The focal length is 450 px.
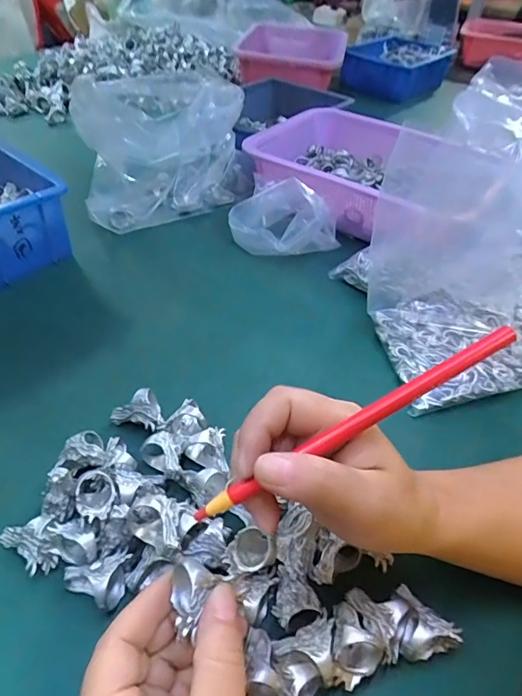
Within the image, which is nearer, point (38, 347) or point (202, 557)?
point (202, 557)

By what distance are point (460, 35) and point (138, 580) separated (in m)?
1.064

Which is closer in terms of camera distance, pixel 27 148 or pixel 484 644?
pixel 484 644

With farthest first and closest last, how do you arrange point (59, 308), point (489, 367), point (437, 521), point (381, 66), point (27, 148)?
point (381, 66) > point (27, 148) > point (59, 308) > point (489, 367) > point (437, 521)

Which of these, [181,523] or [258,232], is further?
[258,232]

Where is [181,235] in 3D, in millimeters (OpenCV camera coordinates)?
(-101, -145, 579)

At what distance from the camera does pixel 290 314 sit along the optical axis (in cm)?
48.6

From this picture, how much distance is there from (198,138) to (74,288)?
0.890ft

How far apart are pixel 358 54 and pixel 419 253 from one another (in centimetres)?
65.8

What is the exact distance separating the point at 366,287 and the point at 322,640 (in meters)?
0.341

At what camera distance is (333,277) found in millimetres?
519

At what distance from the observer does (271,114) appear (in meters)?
0.815

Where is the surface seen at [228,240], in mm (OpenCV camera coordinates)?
(-41, -136, 568)

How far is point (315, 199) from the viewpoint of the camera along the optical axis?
19.51 inches

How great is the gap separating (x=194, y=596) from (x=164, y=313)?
1.036ft

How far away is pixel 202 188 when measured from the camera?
63.5cm

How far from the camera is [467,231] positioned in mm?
462

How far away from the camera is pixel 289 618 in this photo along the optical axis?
0.248 meters

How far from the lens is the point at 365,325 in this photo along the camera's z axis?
459mm

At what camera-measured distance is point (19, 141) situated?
0.804 metres

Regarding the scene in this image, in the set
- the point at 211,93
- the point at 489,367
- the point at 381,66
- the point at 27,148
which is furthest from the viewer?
the point at 381,66

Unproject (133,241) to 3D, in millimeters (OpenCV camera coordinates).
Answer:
(-158, -132, 558)

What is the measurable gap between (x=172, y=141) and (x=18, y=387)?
377 millimetres
